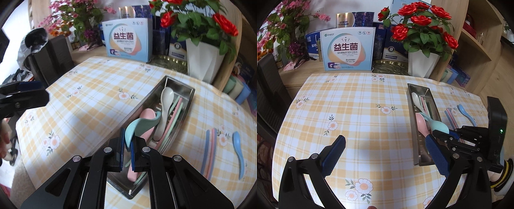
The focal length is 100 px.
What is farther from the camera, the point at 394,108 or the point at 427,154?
the point at 394,108

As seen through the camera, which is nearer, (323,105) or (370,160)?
(370,160)

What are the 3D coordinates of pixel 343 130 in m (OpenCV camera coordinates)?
(-0.110, 0.062, 0.243)

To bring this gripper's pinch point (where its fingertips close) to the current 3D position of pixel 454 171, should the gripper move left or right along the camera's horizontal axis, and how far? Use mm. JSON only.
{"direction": "right", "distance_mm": 50}

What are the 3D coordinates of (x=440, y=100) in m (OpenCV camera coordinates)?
(0.255, -0.029, 0.397)

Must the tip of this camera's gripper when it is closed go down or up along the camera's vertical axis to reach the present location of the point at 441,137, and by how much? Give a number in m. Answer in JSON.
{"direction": "down", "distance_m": 0.027}

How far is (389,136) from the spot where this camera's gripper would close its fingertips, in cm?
13.2

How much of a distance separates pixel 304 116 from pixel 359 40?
1.272 feet

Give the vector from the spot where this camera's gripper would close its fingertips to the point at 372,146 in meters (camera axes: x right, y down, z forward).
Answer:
(-0.030, 0.063, 0.098)

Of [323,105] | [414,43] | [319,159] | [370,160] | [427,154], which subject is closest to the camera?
[319,159]

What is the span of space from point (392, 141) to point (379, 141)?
34 mm

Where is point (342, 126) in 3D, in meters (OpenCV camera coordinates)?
(-0.114, 0.055, 0.249)

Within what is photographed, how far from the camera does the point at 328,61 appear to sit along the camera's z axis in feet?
1.39

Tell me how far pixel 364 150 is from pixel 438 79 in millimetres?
488

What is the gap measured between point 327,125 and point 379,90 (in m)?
0.22

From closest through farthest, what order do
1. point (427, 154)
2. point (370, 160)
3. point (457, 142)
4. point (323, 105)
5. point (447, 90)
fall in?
1. point (457, 142)
2. point (370, 160)
3. point (427, 154)
4. point (323, 105)
5. point (447, 90)

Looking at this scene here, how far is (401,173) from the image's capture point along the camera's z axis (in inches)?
7.54

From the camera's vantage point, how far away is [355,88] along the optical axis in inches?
14.04

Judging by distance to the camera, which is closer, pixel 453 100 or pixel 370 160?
pixel 370 160

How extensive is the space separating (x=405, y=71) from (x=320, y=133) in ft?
1.77

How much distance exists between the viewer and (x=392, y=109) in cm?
31.8

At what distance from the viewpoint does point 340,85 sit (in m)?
0.36

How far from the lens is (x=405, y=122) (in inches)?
11.49

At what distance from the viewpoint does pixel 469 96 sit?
51.2 cm

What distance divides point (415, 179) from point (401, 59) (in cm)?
69.1

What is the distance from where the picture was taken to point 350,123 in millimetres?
259

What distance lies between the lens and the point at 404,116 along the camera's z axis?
12.07 inches
